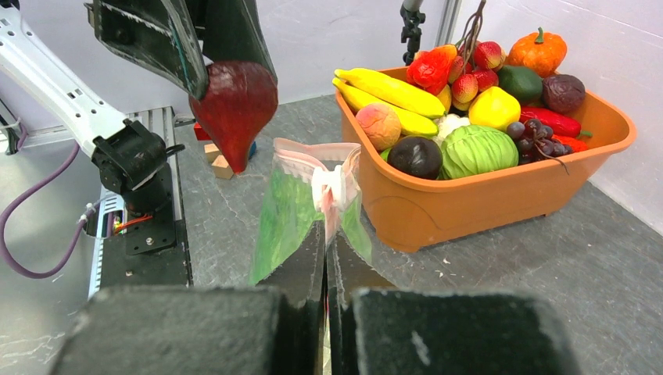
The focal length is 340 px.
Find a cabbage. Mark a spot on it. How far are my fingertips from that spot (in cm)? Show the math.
Where the fingertips would meet: at (326, 226), depth ≈ 15.0 cm
Cabbage: at (479, 151), depth ≈ 39.0 cm
Ahead = object depth - fingertip depth = 39.0 - 15.0 = 24.0 cm
Right of the fingertips ≈ 17.5 cm
Down from the fingertips ≈ -5.9 cm
Straight-line distance = √(ahead² + right² + down²) = √(24.0² + 17.5² + (-5.9)²) = 30.3 cm
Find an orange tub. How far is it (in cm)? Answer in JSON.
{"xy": [424, 212], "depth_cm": 42.2}
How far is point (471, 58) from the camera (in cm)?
49.4
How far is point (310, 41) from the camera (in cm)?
79.8
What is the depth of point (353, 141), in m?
0.49
